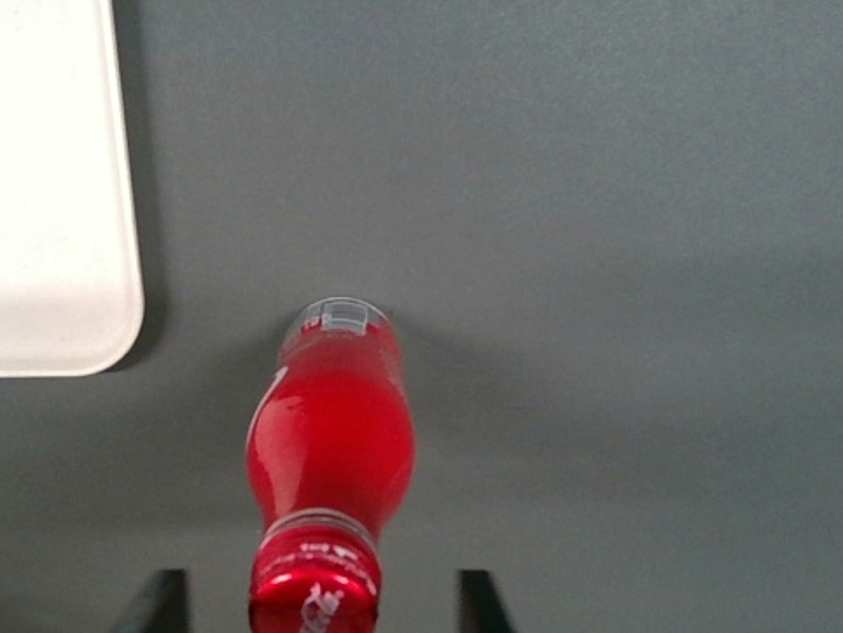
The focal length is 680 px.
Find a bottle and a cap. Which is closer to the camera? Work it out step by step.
Bottle: pixel (327, 446), depth ≈ 17.8 cm
Cap: pixel (315, 605), depth ≈ 13.4 cm
Depths: 13.4 < 17.8
Closer: cap
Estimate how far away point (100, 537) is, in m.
0.33
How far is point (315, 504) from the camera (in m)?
0.15
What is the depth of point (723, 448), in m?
0.33
